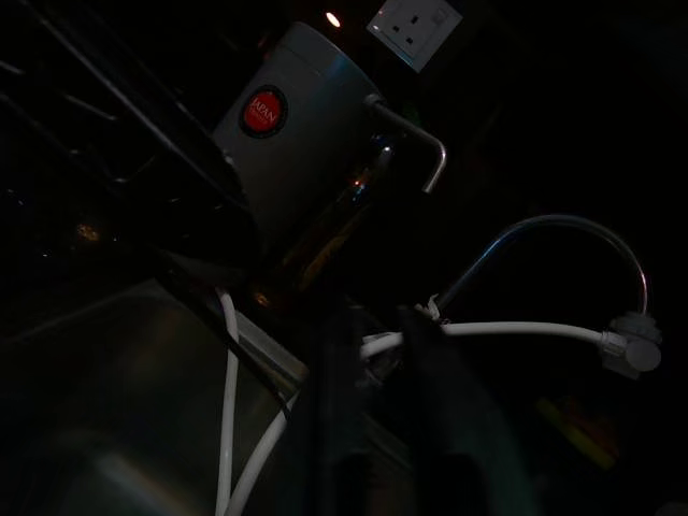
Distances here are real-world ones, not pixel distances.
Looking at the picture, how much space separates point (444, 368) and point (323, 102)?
0.334 meters

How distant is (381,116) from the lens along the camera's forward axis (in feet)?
1.255

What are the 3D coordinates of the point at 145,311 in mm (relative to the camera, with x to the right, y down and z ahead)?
(-174, 52, 380)

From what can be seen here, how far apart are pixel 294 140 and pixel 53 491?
363mm

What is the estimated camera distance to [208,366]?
0.414 metres

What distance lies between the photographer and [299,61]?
37.7 centimetres

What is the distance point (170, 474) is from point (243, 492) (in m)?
0.160

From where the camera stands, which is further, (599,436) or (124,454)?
(599,436)

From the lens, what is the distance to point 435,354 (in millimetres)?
84

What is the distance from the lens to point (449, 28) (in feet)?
1.634

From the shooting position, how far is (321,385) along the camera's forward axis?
0.077 metres

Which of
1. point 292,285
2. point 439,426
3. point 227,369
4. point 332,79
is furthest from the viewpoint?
point 292,285

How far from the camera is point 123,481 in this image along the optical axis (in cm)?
40.2

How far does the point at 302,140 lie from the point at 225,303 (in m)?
0.177

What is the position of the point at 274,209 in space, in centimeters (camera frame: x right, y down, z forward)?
(-6.4, -4.0, 40.8)

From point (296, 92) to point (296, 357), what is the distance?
0.853ft

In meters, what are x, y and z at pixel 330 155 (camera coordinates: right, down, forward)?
(-0.012, -0.089, 0.400)

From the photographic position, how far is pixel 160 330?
1.290ft

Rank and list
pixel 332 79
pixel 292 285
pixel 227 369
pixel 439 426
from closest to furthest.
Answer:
pixel 439 426 → pixel 332 79 → pixel 227 369 → pixel 292 285

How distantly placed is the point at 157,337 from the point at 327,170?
218 millimetres

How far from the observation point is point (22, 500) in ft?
1.134

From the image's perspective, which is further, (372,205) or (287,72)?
(372,205)

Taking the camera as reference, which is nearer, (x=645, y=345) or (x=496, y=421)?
(x=496, y=421)
